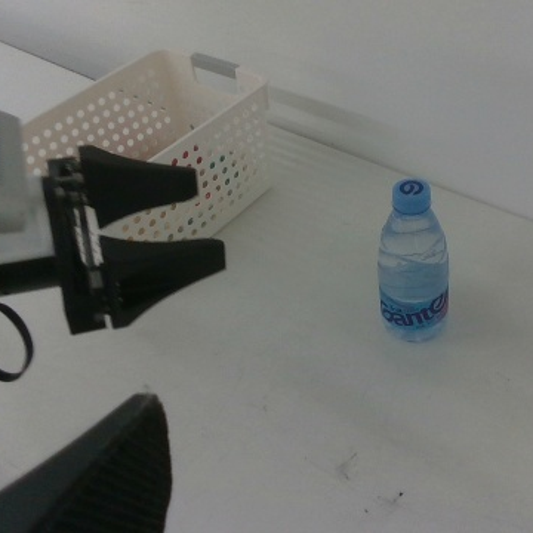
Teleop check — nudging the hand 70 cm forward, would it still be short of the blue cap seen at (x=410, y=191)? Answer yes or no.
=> No.
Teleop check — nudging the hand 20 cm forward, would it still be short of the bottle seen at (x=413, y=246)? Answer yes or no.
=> Yes.
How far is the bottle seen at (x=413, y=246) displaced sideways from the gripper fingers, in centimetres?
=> Right by 6 cm.
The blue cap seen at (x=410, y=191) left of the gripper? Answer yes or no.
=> No.
